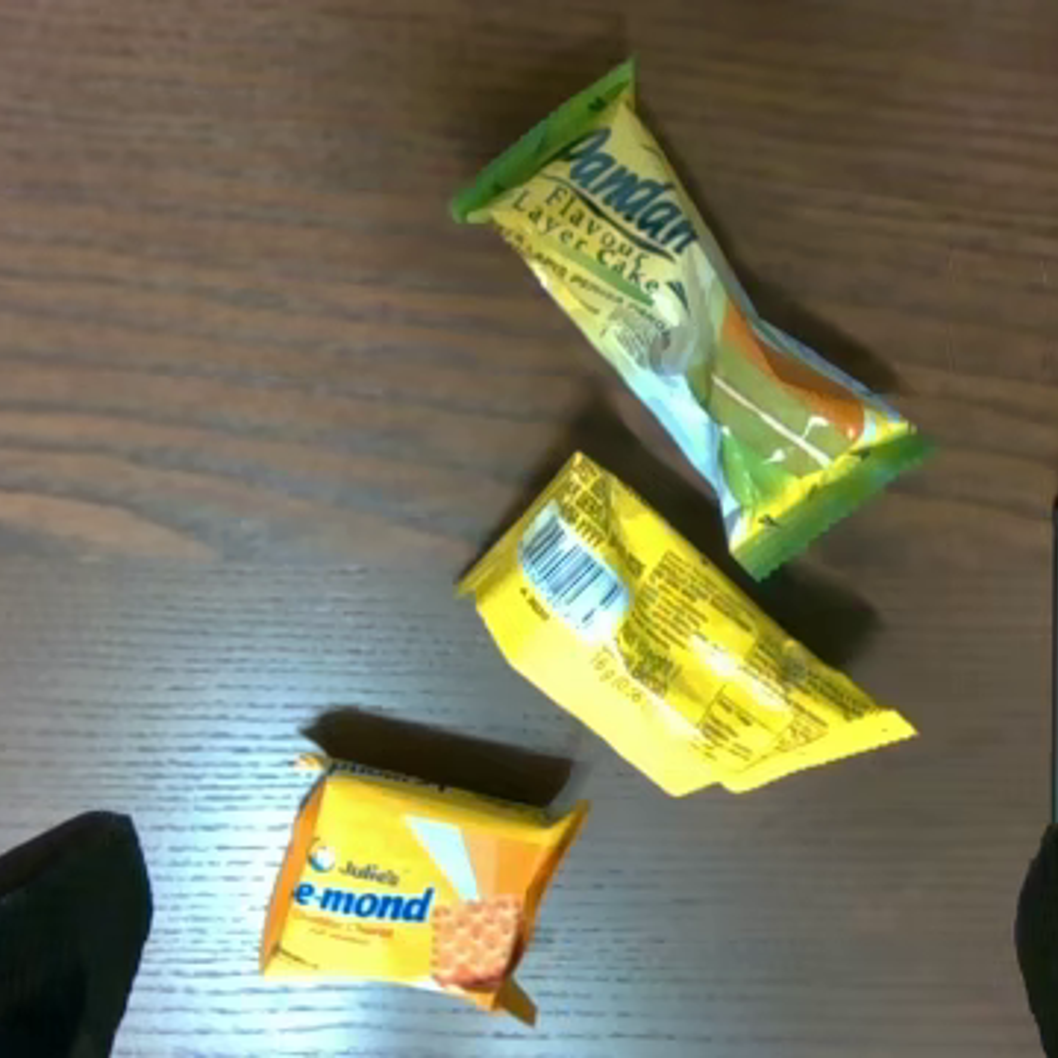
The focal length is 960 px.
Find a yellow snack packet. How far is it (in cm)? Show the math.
Location: (624, 627)
Opposite edges: (511, 529), (801, 769)
Span in pixels = sqrt((801 - 511)^2 + (769 - 529)^2) = 376 px
Actual span ≈ 9.5 cm
Depth = focal length * actual span / span in pixels = 960 * 9.5 / 376 = 24.3 cm
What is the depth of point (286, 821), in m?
0.25
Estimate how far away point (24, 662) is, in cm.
24.2
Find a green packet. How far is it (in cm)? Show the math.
Location: (789, 436)
Opposite edges: (536, 129), (836, 517)
Span in pixels = sqrt((836 - 536)^2 + (517 - 129)^2) = 490 px
Actual span ≈ 11.5 cm
Depth = focal length * actual span / span in pixels = 960 * 11.5 / 490 = 22.5 cm
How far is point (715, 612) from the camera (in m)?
0.23
